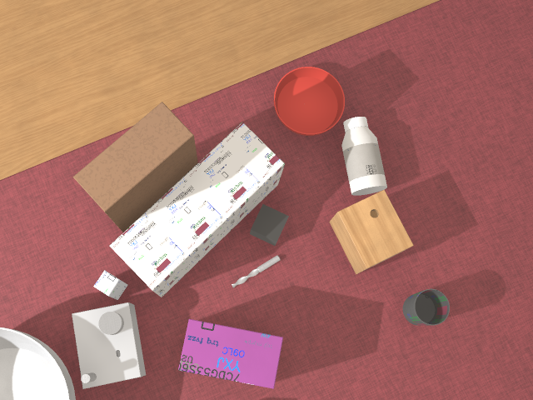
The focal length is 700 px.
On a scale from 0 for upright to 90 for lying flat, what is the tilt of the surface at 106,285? About 90°.
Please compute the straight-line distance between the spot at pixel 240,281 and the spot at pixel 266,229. About 7.4 cm.
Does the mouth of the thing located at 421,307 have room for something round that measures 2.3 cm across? Yep.
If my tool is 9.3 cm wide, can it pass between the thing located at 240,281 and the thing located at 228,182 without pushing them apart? Nope.
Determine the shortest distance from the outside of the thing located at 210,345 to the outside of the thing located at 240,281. About 4.9 cm.
